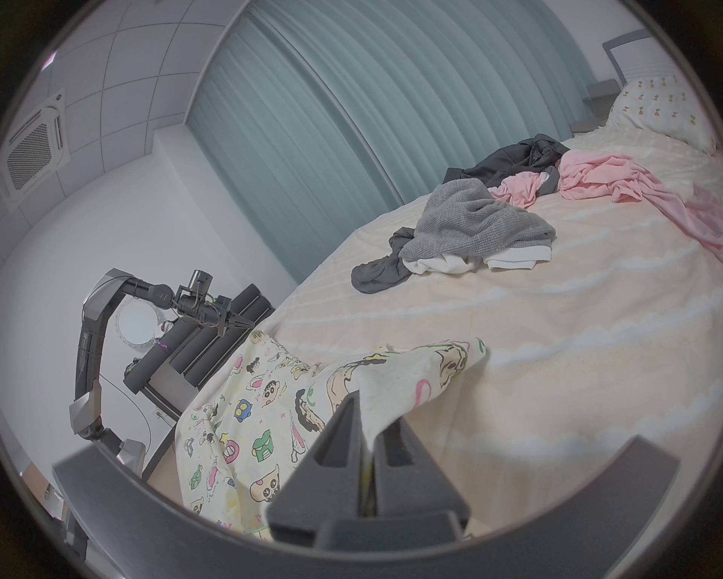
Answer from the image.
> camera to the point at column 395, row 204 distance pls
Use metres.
1.375 metres
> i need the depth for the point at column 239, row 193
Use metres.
1.840 metres
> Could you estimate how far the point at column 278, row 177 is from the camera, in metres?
1.599 metres
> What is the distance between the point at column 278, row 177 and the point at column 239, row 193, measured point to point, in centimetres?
64.5 centimetres
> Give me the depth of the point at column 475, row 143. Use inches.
35.4 inches
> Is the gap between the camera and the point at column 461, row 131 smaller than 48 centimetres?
Nope
